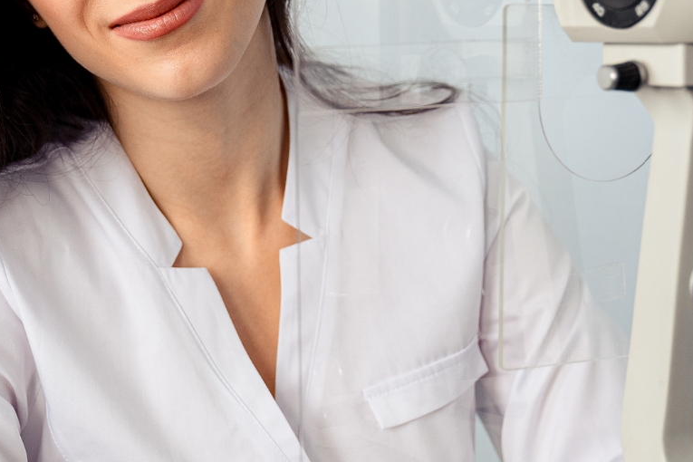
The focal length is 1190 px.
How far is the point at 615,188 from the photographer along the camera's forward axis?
638 mm

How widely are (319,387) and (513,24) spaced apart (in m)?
0.27

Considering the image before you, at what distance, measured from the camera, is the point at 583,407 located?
0.77m

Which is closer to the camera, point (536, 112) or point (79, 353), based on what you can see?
point (536, 112)

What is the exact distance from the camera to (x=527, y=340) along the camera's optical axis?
0.67 m

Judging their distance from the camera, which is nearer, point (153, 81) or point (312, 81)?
point (312, 81)

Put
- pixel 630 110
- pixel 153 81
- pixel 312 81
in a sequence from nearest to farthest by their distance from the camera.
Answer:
pixel 630 110, pixel 312 81, pixel 153 81

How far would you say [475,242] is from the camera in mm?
822

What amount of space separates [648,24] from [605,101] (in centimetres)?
10

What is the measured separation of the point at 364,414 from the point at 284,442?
9.0 inches

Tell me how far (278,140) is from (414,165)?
0.39 meters

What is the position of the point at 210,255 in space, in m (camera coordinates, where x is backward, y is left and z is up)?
(-1.12, 0.13, -0.02)

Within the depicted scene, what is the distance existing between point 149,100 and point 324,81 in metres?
0.38

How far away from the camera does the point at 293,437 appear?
99cm

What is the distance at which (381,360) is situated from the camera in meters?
0.80

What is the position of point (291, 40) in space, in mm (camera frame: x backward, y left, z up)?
(-1004, 47, 162)

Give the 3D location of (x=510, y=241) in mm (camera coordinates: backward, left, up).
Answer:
(-664, -88, -5)

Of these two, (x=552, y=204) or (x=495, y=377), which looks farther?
(x=495, y=377)

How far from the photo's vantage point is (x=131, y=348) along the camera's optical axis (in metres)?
1.03

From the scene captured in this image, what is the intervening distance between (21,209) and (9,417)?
20cm

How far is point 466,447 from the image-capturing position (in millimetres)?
797

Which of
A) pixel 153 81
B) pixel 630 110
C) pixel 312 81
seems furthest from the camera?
pixel 153 81

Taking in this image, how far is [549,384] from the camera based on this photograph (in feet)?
2.53
